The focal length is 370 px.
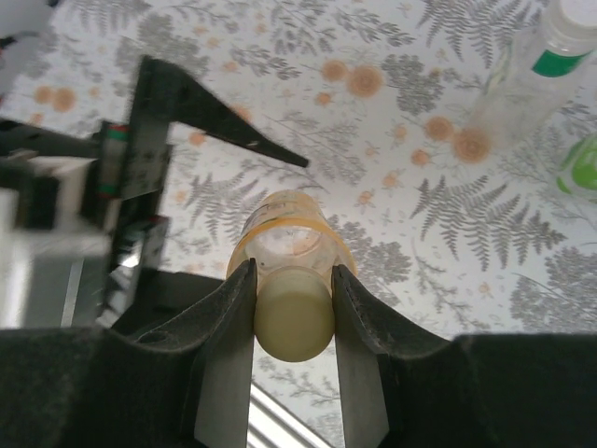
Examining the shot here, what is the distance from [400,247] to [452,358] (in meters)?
0.39

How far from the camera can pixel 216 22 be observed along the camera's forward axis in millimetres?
502

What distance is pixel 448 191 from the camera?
0.41m

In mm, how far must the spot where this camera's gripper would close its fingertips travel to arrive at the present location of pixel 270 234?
37

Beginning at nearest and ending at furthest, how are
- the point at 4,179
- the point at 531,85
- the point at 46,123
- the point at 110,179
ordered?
the point at 4,179 → the point at 110,179 → the point at 531,85 → the point at 46,123

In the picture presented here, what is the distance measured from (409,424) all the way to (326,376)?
395 millimetres

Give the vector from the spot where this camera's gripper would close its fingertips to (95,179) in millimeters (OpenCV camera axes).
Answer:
(-85, -37, 6)

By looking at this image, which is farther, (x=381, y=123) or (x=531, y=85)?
(x=381, y=123)

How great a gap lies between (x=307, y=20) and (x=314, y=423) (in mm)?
497

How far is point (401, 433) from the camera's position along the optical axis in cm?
6.1

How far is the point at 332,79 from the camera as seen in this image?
457 mm

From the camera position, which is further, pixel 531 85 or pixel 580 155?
pixel 580 155

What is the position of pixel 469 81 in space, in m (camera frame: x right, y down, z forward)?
(0.195, -0.162, 0.420)

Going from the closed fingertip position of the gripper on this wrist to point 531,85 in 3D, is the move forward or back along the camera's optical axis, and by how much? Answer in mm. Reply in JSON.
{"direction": "forward", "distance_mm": 130}

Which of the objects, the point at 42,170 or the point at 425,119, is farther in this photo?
the point at 425,119

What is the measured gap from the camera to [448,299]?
403 mm

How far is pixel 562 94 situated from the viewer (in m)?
0.28

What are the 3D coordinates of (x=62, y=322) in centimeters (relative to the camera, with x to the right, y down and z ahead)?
(-7.2, 3.0, 11.0)

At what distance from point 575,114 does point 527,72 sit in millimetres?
175

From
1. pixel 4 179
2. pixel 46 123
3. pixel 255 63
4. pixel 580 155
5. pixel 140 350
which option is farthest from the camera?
pixel 46 123

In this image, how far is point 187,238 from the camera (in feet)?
1.58

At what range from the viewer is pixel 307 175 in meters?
0.45

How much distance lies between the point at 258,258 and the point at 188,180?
13.65 inches

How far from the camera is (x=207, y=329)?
0.08 m

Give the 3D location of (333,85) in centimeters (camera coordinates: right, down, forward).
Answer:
(4.1, -17.1, 45.6)

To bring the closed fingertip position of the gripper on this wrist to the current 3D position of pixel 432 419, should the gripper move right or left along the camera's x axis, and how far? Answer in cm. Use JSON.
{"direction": "right", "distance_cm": 2.0}

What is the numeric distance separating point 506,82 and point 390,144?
15.1 centimetres
